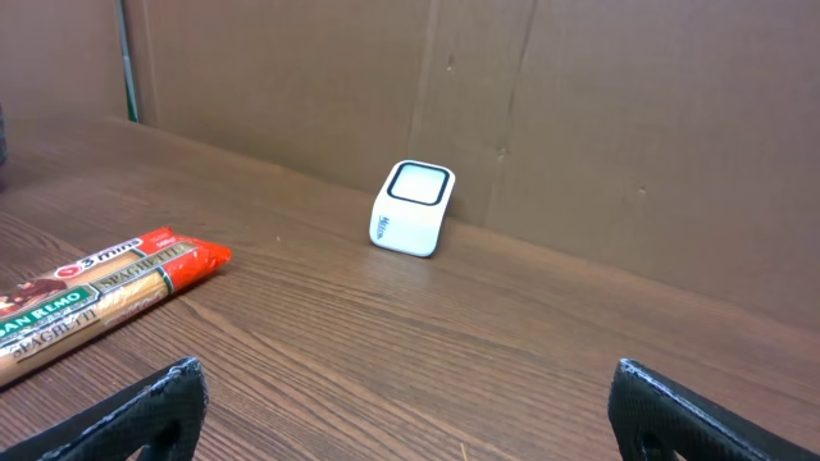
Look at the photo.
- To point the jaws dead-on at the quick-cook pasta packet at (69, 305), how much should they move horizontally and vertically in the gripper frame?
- left: 26 cm, down: 12 cm
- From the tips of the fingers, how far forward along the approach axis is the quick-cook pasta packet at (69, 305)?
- about 19 cm
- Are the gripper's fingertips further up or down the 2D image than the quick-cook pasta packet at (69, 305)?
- down
